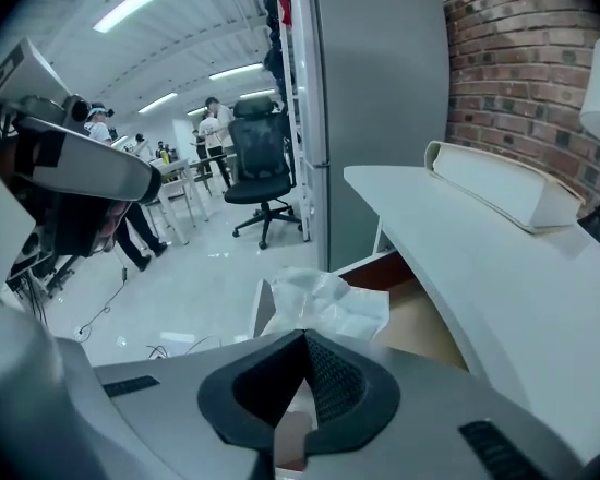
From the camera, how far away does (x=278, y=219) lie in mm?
1546

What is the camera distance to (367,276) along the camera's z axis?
27.7 centimetres

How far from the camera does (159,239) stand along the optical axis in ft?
5.504

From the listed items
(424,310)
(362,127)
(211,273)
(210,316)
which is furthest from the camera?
(211,273)

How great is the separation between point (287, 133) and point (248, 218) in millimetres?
1094

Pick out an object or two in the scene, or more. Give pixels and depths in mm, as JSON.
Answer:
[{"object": "open wooden desk drawer", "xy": [434, 334], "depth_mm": 197}]

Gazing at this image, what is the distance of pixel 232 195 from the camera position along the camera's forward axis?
1163 mm

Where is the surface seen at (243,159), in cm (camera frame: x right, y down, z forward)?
(-52.5, -74.6, 143.2)

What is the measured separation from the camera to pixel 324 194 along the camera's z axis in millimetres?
604

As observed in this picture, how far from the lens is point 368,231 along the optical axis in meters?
0.710

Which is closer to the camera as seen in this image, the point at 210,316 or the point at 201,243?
the point at 210,316

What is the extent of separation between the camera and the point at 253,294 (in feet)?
3.235

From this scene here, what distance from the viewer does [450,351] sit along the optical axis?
0.539 ft

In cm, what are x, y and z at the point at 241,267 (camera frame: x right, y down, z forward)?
(-43.6, 20.4, 119.2)

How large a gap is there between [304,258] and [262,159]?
97.8 cm

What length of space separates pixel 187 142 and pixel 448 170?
6118 millimetres

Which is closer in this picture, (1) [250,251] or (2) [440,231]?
(2) [440,231]

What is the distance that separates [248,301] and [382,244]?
0.901 metres
